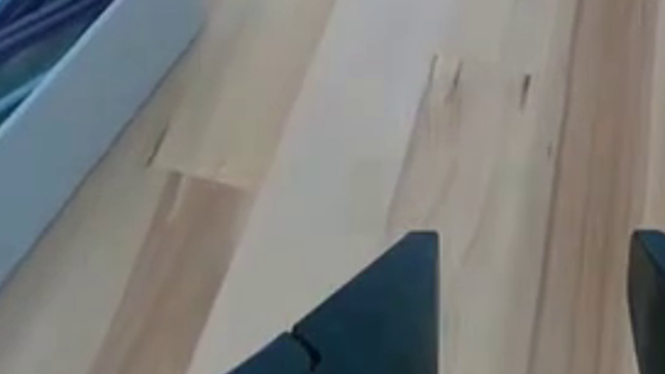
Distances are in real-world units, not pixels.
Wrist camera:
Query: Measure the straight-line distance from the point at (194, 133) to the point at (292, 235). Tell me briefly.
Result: Straight line: 2.1 in.
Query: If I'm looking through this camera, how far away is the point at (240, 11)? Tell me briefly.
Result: It's roughly 12.6 in from the lens.
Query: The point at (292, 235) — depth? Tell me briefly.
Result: Maybe 10.5 in.
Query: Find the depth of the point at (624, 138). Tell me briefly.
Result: Its depth is about 11.3 in.
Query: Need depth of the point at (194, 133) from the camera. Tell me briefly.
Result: It's roughly 11.4 in from the lens.
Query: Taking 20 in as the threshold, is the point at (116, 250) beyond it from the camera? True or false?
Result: False.
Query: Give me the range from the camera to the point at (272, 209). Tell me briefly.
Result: I'd estimate 10.7 in.
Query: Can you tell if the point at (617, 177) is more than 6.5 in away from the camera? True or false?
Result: True.
